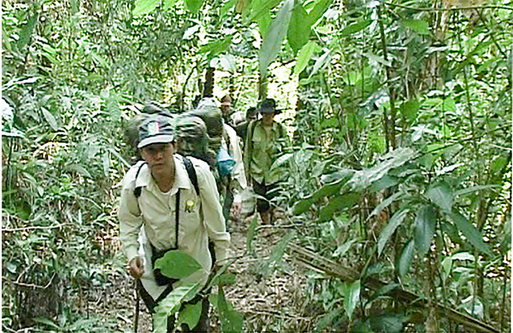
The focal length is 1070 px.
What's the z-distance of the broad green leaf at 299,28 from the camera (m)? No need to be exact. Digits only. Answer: 3.9
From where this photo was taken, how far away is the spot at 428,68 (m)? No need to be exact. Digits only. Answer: 5.5
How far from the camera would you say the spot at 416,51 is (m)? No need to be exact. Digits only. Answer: 5.1
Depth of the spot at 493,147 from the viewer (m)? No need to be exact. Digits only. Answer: 4.9
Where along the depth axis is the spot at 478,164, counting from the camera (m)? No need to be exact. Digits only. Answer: 4.9
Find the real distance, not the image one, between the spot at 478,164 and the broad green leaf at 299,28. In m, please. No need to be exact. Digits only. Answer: 1.3
